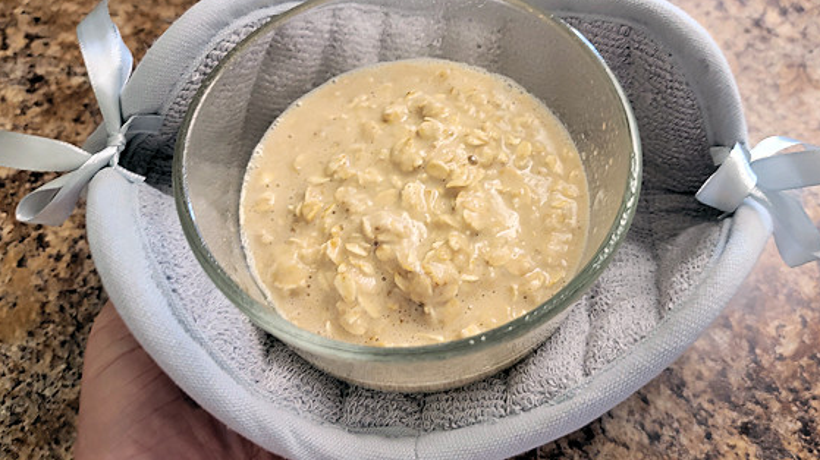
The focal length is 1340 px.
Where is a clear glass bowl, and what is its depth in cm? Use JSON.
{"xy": [389, 40], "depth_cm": 49.7}
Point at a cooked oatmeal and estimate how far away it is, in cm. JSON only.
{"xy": [414, 204], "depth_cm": 44.5}
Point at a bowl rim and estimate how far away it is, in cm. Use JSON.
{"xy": [405, 350], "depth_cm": 39.9}
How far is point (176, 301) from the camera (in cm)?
43.4
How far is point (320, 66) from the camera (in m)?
0.495
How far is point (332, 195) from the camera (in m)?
0.456
